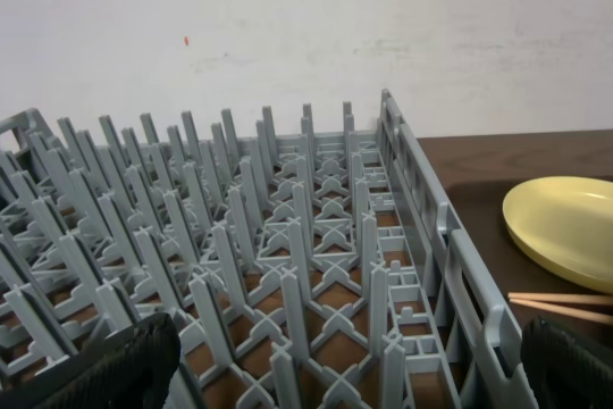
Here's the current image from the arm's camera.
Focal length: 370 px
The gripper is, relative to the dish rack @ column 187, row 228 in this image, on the right.
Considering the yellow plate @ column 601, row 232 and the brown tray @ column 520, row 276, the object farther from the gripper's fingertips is the yellow plate.
